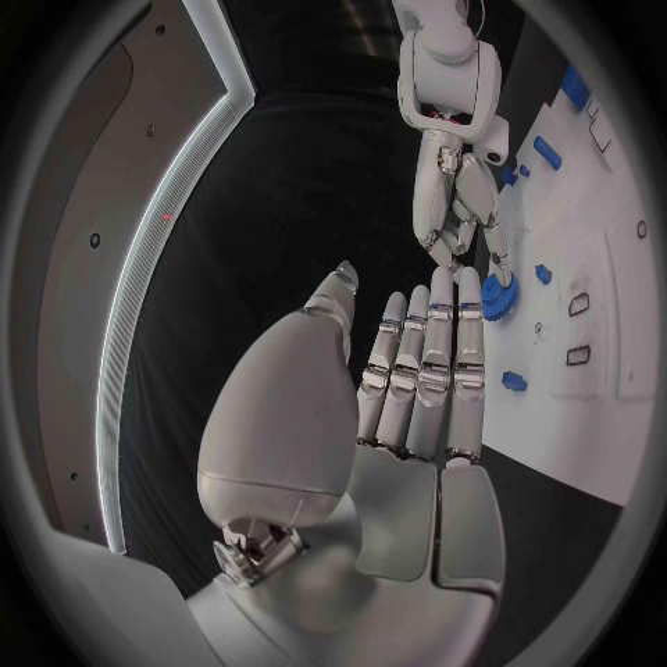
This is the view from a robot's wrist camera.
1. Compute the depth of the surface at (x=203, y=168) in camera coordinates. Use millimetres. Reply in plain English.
Relative to the camera, the surface at (x=203, y=168) sits at a depth of 901 mm.
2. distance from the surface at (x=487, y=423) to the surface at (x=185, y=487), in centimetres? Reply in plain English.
The surface at (x=487, y=423) and the surface at (x=185, y=487) sit about 105.5 cm from each other.
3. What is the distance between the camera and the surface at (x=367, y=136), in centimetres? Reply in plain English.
From the viewpoint of this photo, the surface at (x=367, y=136) is 72.0 cm away.
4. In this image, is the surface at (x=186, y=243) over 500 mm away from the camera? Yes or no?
yes
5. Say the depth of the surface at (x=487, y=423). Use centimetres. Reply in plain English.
The camera sees the surface at (x=487, y=423) at a depth of 18.1 cm.
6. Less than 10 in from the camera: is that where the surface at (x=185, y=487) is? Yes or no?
no
